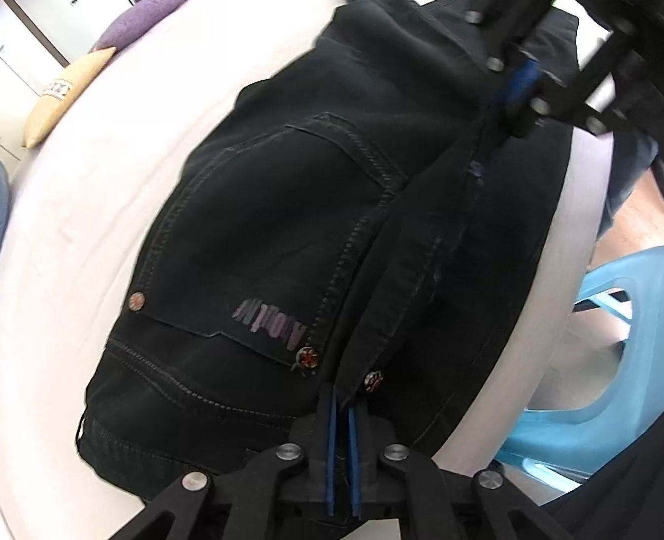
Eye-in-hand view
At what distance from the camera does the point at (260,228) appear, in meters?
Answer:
0.136 m
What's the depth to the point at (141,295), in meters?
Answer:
0.130 m
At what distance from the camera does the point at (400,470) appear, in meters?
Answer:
0.068 m
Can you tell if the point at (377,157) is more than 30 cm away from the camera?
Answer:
No
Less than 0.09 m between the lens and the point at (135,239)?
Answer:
No
